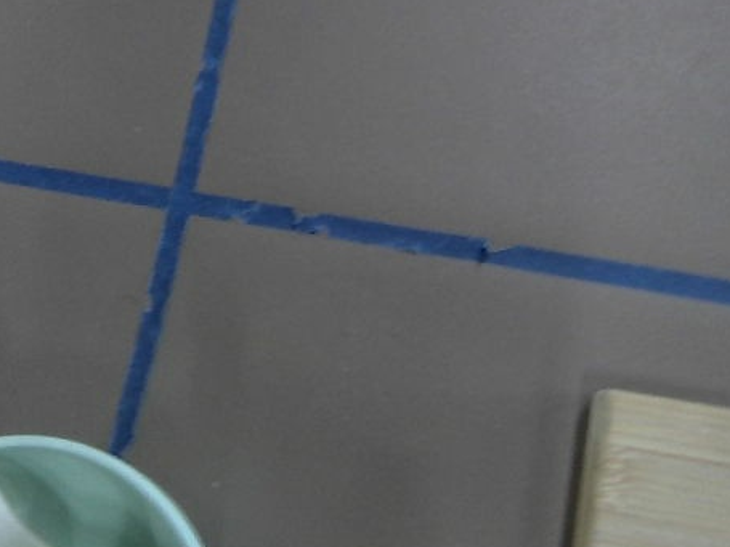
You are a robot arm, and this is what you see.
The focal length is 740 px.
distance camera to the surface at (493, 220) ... 0.303 meters.
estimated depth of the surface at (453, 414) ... 0.291 meters.
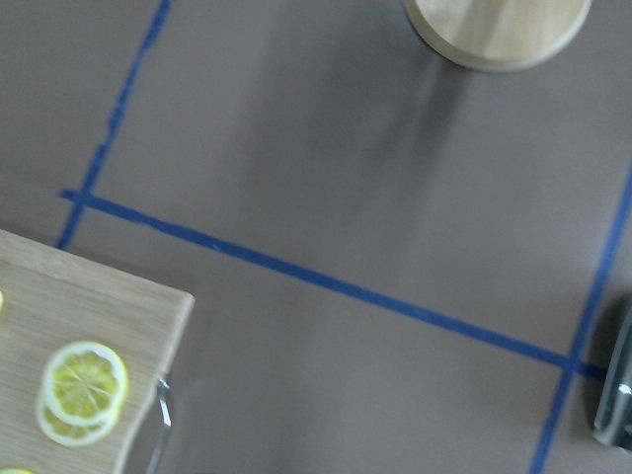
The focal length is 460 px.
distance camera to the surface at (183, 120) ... 0.360 meters.
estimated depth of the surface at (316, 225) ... 0.355 meters.
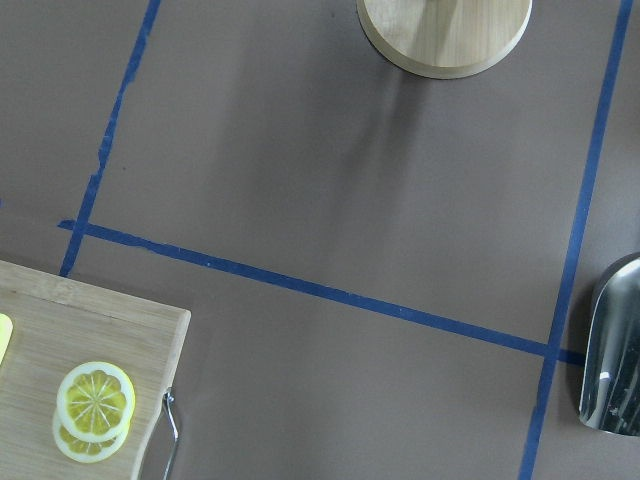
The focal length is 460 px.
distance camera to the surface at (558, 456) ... 0.364 meters.
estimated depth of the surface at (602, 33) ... 0.405 meters.
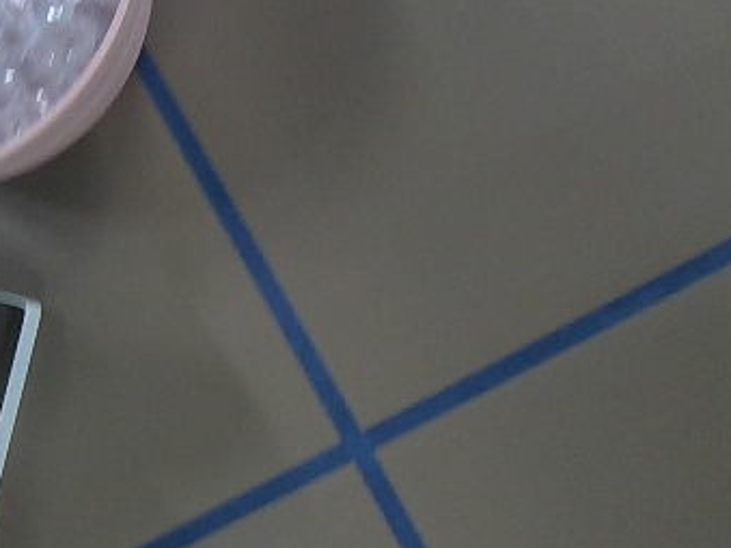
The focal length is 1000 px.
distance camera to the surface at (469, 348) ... 0.433 meters.
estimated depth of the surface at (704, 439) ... 0.419 meters.
